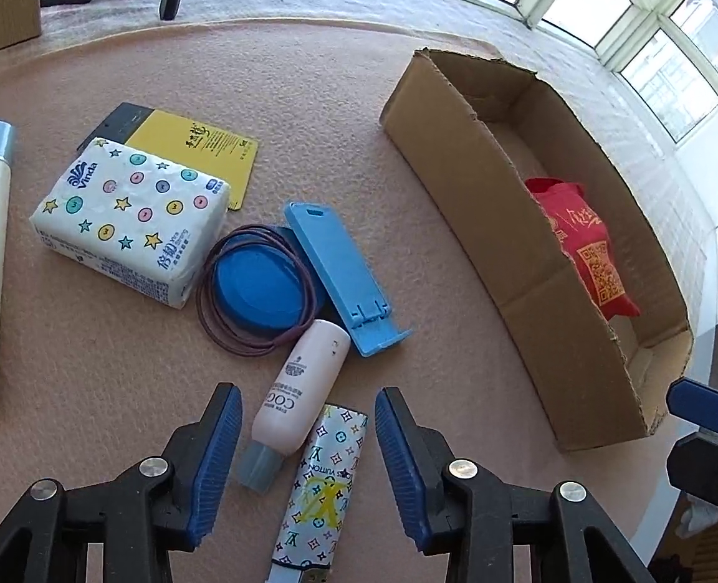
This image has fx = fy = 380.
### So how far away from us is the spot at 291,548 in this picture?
Approximately 4.5in.

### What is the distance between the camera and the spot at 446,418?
Approximately 6.9in.

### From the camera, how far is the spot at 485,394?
Approximately 7.5in.

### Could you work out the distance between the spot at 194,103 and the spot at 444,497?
Approximately 9.1in.

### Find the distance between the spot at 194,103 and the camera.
Approximately 7.7in.

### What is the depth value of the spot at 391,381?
Approximately 6.8in.

